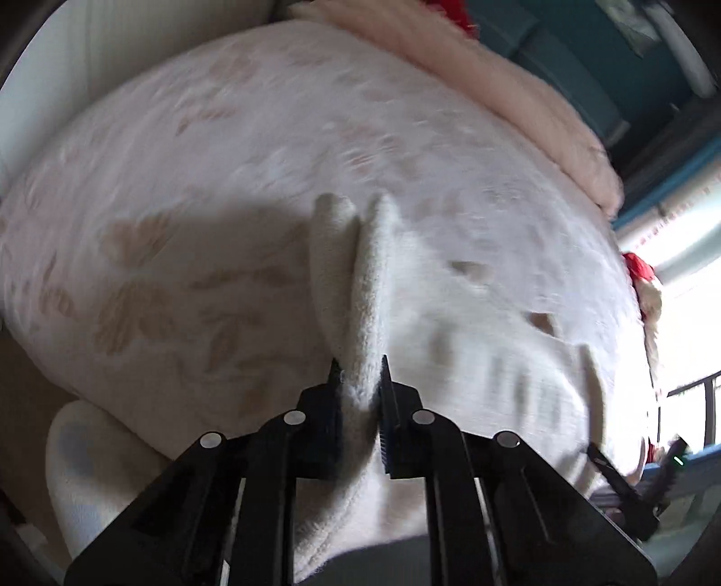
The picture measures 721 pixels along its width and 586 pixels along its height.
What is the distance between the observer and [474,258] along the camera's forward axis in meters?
0.322

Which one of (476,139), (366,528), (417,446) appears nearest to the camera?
(417,446)

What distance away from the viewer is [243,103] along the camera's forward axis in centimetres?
26.6

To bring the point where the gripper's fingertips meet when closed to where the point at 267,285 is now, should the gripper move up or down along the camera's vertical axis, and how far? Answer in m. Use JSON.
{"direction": "up", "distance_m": 0.040}

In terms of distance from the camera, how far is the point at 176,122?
0.704 ft

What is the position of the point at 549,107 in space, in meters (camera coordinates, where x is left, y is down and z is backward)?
(-0.871, -0.848, -0.828)

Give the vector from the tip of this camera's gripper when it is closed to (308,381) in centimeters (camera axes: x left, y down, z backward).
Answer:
(3.6, 2.7, -5.6)

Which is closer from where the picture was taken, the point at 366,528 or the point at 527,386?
the point at 366,528

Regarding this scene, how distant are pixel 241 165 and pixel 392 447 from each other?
262mm

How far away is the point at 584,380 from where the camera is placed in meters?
0.299

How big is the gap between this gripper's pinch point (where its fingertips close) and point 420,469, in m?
0.071

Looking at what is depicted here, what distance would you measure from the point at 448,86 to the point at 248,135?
74.2 centimetres

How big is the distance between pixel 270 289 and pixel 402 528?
20.3 cm

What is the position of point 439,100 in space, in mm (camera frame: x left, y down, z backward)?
(-194, -471, -539)

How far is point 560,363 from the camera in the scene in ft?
0.954

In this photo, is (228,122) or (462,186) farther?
(462,186)

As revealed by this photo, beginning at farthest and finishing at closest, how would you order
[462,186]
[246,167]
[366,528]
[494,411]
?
[462,186] → [246,167] → [494,411] → [366,528]

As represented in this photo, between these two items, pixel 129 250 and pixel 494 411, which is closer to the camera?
pixel 129 250

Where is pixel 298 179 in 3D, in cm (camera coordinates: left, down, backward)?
(6.0, -11.2, -25.3)

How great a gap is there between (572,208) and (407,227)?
0.825 metres

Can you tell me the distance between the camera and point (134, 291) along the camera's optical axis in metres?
0.150

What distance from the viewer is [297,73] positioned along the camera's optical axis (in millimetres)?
343

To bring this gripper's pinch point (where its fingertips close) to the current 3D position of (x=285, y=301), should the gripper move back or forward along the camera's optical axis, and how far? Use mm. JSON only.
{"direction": "forward", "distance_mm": 70}

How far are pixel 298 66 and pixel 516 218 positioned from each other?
475mm

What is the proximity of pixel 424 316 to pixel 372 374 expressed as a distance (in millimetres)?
125

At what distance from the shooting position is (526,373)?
233 millimetres

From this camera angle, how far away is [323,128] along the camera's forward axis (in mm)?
303
